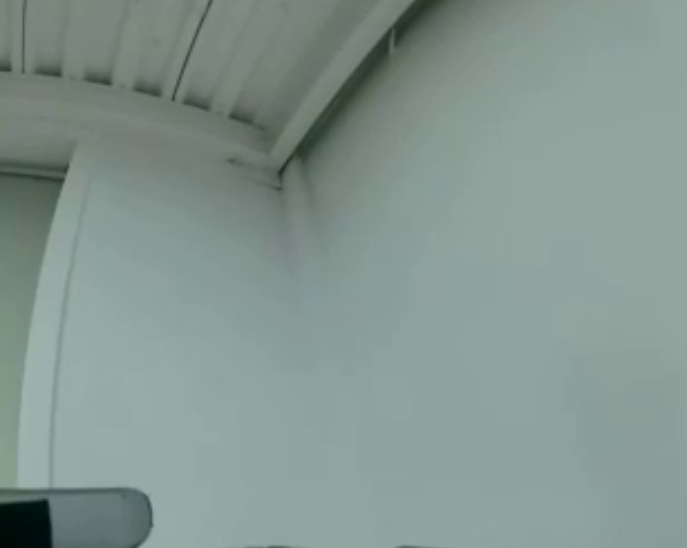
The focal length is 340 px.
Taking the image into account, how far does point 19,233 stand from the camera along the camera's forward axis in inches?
40.54

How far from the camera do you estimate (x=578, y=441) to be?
2.002 feet

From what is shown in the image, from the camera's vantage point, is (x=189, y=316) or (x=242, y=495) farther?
(x=189, y=316)

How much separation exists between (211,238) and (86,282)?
54.5 centimetres

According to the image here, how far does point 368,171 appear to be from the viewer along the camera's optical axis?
137.3 cm

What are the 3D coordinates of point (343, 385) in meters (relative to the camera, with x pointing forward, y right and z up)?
(1.155, 0.008, -0.389)

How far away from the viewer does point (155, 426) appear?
33.50 inches

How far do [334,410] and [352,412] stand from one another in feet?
0.265

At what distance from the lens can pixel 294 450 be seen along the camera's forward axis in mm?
1093

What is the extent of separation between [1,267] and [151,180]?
2.348 feet

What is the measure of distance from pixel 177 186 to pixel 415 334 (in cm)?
116.0

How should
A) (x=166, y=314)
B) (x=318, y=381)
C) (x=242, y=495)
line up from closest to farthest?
(x=242, y=495) → (x=166, y=314) → (x=318, y=381)

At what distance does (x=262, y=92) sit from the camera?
166.4 centimetres

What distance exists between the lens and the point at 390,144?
1.316 meters

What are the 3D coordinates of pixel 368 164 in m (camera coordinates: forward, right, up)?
(1.387, 0.101, 0.431)

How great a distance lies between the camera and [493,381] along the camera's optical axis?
798 millimetres

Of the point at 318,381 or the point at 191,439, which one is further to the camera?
the point at 318,381

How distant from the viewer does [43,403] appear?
67.4cm

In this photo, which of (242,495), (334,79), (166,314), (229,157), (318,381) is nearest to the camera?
(242,495)

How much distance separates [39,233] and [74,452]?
95.4cm

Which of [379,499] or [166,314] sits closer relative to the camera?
[379,499]

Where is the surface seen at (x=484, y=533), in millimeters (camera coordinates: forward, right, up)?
(659, 380, -594)

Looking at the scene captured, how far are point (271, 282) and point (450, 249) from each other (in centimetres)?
75.2
